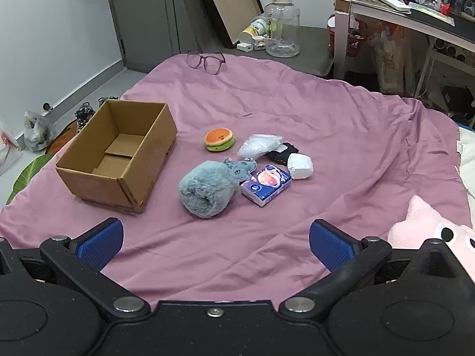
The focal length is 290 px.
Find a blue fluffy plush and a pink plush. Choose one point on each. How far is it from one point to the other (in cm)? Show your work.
Blue fluffy plush: pixel (207, 189), depth ~ 43.2 cm
Pink plush: pixel (424, 223), depth ~ 34.5 cm
Offset across the image ~ 32.9 cm
Depth offset = 43.2 - 34.5 = 8.7 cm
Straight-line distance = sqrt(offset across the image**2 + depth offset**2) = sqrt(32.9**2 + 8.7**2) = 34.0 cm
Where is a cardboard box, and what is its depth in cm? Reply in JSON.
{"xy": [112, 163], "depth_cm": 59.3}
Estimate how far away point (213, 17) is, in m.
0.970
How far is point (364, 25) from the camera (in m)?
0.928
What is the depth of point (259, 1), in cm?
119.1
